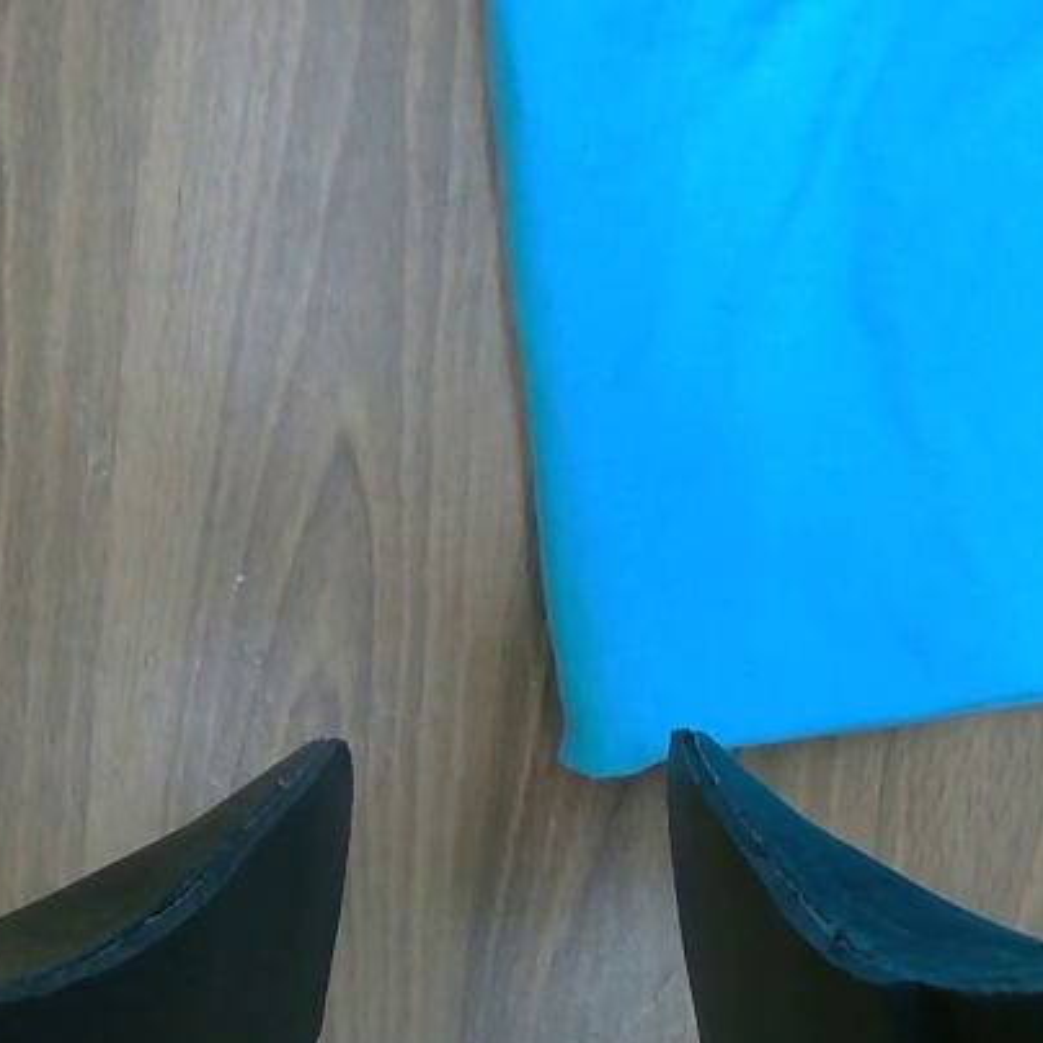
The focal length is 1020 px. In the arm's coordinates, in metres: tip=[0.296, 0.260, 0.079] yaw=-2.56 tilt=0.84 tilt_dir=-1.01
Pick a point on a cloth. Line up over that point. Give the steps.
Cloth: pixel (941, 321)
Going straight down, the gripper lands at: (511, 715)
Offset right in the image ≈ 0.079 m
Offset up in the image ≈ 0.071 m
Image right, in the arm's axes = (cos(yaw), sin(yaw)) = (cos(-2.56), sin(-2.56)) = (-0.836, -0.549)
Image up, in the arm's axes = (-sin(yaw), cos(yaw)) = (0.549, -0.836)
Move = offset right · image right + offset up · image up = 0.079 · (-0.836, -0.549) + 0.071 · (0.549, -0.836) = (-0.027, -0.103) m
Target = tip + move = (0.296, 0.260) + (-0.027, -0.103) = (0.269, 0.157) m
Distance to move = √((-0.027)² + (-0.103)²) = 0.106 m
Lined up before the move (within 0.02 m)? 0.106 ≥ 0.02, so no
